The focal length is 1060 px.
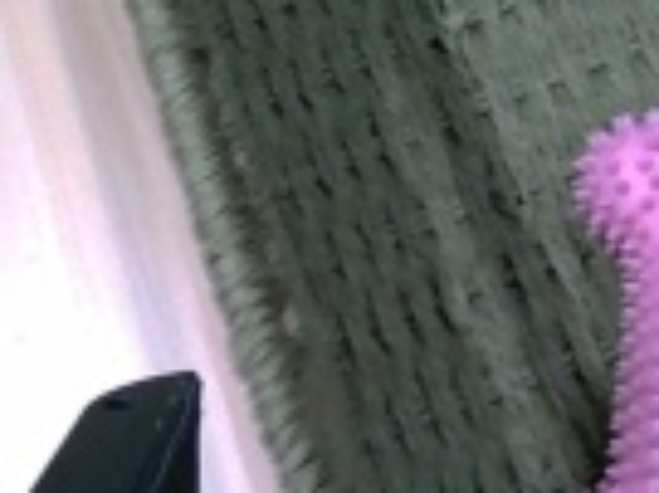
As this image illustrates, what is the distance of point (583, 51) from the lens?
0.280 metres

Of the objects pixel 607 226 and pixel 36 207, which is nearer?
pixel 607 226

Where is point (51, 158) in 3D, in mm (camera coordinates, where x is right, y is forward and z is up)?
(-78, 304, 24)

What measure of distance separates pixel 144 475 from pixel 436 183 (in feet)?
0.652

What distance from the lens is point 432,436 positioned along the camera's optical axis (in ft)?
0.814

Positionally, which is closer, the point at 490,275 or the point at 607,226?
the point at 607,226

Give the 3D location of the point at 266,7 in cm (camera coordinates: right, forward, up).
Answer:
(-1.7, 30.4, 6.5)

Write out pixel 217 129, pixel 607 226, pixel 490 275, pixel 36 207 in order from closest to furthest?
pixel 217 129, pixel 607 226, pixel 490 275, pixel 36 207

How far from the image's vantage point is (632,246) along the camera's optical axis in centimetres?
23.2

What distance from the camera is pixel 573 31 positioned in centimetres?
28.3

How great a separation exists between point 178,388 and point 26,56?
9.61 inches

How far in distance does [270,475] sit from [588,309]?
0.281 ft

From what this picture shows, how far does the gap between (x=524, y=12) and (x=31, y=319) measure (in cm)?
15.4

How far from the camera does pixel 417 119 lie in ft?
0.923

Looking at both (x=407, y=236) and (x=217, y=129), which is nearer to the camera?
(x=217, y=129)

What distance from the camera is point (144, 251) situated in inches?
11.27

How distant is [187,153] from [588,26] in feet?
0.530

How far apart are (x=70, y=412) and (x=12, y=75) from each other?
0.106m

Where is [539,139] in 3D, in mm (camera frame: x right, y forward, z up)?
(53, 272, 26)

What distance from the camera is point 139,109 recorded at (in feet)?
0.998

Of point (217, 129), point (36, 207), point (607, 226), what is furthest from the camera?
point (36, 207)

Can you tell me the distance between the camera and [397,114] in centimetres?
28.3

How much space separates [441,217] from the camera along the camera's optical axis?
26.9cm
